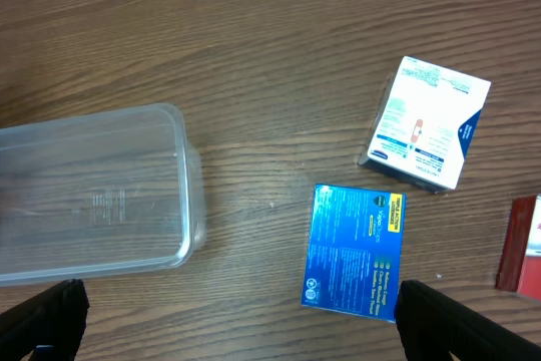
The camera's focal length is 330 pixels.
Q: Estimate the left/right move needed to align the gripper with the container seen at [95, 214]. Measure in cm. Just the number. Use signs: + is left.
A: 16.1
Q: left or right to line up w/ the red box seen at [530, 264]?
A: right
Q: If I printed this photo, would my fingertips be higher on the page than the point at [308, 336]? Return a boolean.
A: true
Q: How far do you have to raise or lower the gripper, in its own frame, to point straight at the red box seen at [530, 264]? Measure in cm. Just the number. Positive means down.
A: 10.5
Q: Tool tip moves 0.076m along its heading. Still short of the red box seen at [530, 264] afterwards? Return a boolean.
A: true
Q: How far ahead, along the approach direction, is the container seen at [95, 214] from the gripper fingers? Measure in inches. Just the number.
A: 9.6
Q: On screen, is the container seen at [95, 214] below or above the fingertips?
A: above
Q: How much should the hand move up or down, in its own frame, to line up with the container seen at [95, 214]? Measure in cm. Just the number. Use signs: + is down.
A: 11.7
